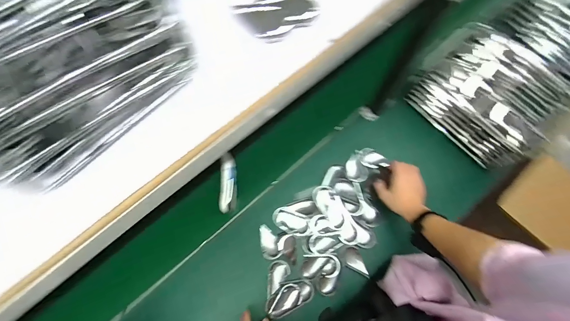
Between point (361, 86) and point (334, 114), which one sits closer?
point (361, 86)

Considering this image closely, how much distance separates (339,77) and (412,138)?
0.357 metres

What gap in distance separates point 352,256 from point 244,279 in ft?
1.062

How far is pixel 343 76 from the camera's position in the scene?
2.331 ft

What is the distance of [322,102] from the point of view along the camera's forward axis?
779 millimetres

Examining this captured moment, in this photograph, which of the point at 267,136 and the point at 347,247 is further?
the point at 267,136

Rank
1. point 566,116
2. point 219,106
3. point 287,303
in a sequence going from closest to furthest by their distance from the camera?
point 219,106 < point 287,303 < point 566,116

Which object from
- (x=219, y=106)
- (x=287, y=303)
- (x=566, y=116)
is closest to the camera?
(x=219, y=106)

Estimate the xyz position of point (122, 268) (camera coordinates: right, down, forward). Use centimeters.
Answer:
(-40.7, 27.1, 69.3)

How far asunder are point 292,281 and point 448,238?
1.186 feet

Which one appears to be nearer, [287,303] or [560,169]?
[287,303]

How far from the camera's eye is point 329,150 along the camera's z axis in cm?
106.2

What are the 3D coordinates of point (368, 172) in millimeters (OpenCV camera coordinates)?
(234, 34, 769)

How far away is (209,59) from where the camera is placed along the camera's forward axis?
0.361 metres

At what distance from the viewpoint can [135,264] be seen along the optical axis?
718mm

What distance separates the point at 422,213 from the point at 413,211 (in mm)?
20

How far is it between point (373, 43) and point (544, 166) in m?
0.573

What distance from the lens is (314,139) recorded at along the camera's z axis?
0.840m

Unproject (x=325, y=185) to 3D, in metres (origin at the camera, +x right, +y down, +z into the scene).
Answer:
(0.111, 0.068, 0.751)

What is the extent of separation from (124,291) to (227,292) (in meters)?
0.259

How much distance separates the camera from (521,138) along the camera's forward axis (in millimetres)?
652

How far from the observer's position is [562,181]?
745 mm

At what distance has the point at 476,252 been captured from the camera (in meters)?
0.473
